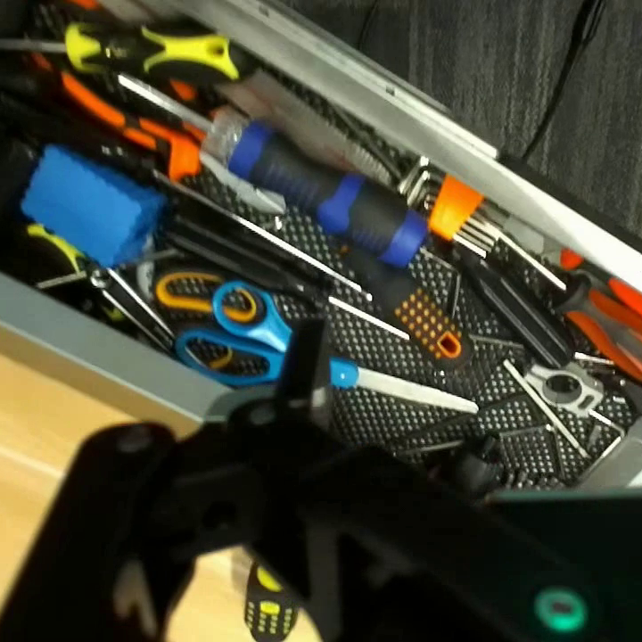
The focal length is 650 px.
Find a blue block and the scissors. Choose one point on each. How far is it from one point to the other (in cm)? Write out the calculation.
Blue block: at (102, 190), depth: about 37.2 cm
Scissors: at (252, 333), depth: about 41.8 cm
Gap in the image plane: about 11.0 cm
Depth gap = 41.8 - 37.2 = 4.6 cm
Total distance = sqrt(gap in the image plane^2 + depth gap^2) = sqrt(11.0^2 + 4.6^2) = 11.9 cm
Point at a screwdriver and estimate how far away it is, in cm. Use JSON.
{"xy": [173, 52], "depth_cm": 35.3}
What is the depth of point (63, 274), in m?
0.42
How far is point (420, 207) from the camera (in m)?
0.38
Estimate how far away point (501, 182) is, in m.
0.35
